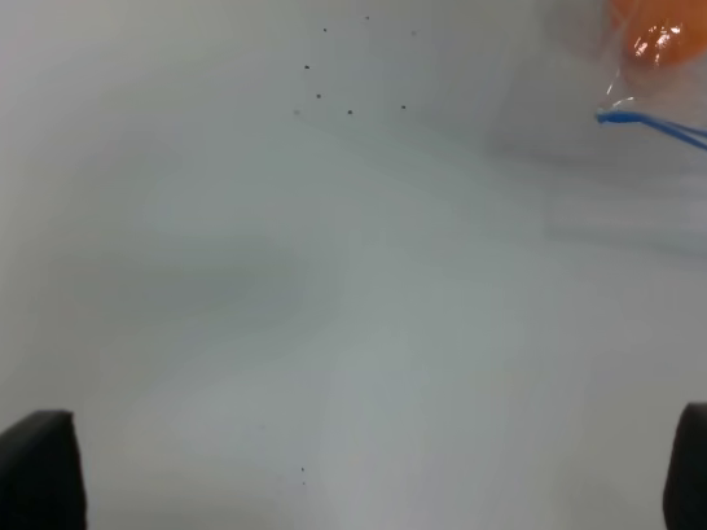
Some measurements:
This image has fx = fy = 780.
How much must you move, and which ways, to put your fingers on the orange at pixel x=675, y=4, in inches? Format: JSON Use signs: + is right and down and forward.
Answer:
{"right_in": 7.6, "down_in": -1.4, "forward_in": 15.9}
